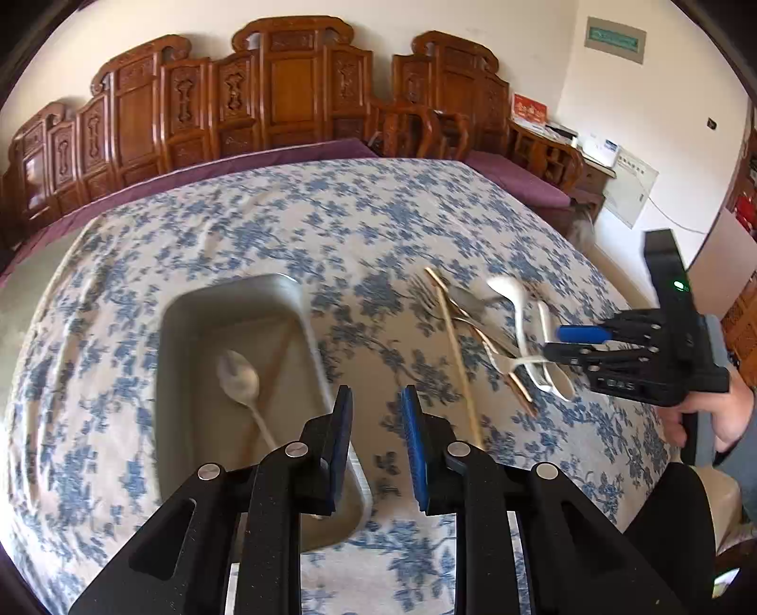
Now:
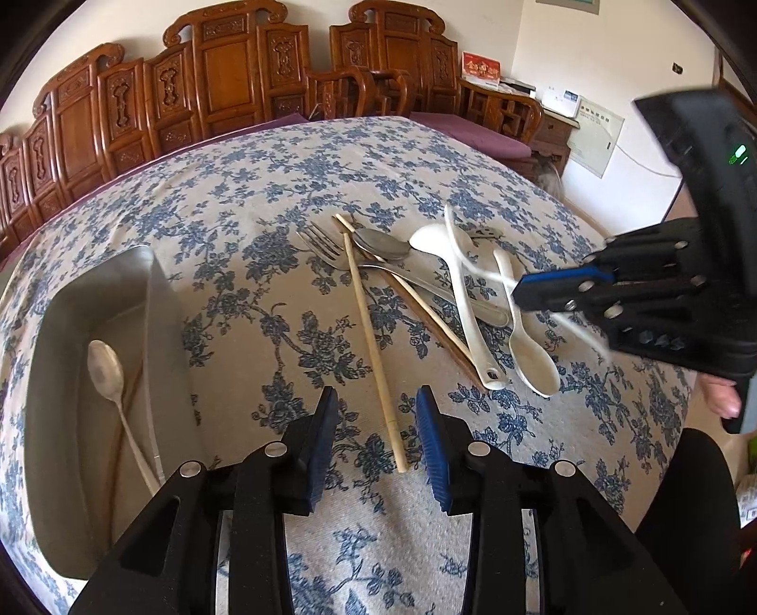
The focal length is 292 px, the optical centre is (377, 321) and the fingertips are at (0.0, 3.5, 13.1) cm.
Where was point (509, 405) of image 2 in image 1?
[547, 427]
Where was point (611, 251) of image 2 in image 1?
[615, 322]
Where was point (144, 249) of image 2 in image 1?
[283, 277]
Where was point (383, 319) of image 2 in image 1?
[469, 361]
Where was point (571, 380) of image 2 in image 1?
[588, 415]
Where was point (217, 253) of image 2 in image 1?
[329, 286]
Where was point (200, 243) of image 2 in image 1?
[309, 273]
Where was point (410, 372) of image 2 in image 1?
[487, 400]
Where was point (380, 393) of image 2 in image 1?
[470, 413]
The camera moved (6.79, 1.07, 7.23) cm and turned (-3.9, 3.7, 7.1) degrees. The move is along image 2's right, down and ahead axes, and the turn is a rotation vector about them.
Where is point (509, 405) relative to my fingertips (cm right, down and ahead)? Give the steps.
Match in image 1: (547, 427)
Lens distortion: too large to triangulate
Estimated depth ≈ 16.3 cm
Right of the camera ≈ 8.2 cm
Down from the camera ≈ 5.2 cm
Offset = (right, down, depth) - fingertips = (8.2, 5.2, 16.3) - (0.0, 3.5, 13.1) = (8.2, 1.7, 3.2) cm
Between the fingers? no
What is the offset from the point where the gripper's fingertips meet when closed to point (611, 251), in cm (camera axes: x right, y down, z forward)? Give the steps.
Match in image 1: (615, 322)
Lens distortion: too large to triangulate
Estimated depth ≈ 12.6 cm
Right of the camera ≈ 13.7 cm
Down from the camera ≈ -4.1 cm
Offset = (right, down, depth) - fingertips = (13.7, -4.1, 12.6) - (0.0, 3.5, 13.1) = (13.7, -7.6, -0.5) cm
Between the fingers? no
